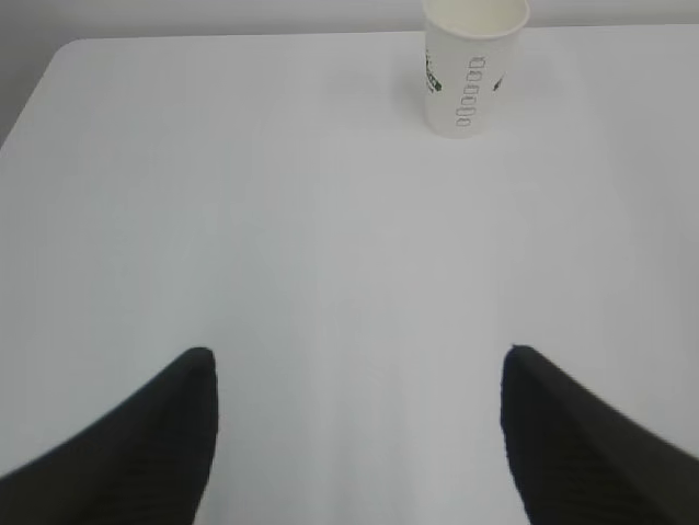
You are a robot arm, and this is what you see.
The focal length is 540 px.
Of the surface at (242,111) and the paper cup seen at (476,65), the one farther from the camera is the surface at (242,111).
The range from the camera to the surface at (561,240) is 44.1cm.
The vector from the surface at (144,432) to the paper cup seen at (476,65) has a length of 42.2cm.
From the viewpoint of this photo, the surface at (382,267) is 42.8cm away.
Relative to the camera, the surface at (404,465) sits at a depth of 33.8cm.
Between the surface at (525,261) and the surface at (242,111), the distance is 31.4cm.
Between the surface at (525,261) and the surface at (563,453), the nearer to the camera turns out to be the surface at (563,453).
